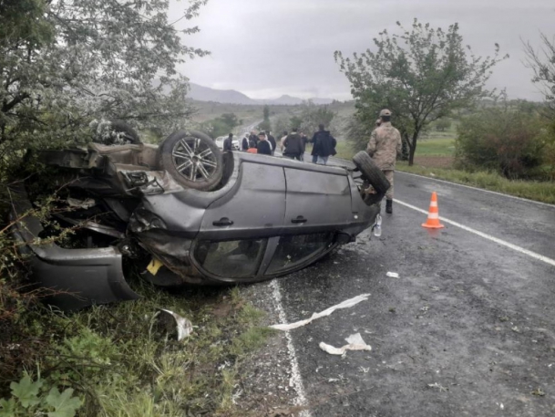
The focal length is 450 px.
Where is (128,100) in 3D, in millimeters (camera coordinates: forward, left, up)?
(6440, 2146, 1545)

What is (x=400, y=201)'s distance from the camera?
32.6 feet

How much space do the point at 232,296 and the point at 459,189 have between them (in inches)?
377

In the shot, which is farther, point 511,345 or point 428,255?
point 428,255

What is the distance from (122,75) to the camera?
7.19 metres

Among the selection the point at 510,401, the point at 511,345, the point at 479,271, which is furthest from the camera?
the point at 479,271

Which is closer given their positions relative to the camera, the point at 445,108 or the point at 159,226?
the point at 159,226

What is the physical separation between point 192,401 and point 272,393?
51 cm

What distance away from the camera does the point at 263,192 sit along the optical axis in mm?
4400

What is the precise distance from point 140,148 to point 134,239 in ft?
4.10

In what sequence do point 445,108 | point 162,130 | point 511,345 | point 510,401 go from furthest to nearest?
point 445,108 → point 162,130 → point 511,345 → point 510,401

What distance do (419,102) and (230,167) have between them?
61.1 feet

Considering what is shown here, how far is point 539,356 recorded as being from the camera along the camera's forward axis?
126 inches

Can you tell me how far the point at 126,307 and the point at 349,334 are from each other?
204 centimetres

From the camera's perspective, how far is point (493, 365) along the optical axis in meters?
3.12

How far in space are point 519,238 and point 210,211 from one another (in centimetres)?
473

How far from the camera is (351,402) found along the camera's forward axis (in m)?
2.77

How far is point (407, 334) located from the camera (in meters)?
3.59

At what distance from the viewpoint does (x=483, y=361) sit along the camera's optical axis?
317 cm

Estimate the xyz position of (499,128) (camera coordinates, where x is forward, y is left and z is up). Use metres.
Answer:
(19.17, -9.59, 3.46)

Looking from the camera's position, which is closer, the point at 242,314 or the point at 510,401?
the point at 510,401

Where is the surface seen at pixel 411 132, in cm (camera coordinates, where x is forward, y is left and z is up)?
(2106, -633, 358)

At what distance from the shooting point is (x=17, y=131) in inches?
162
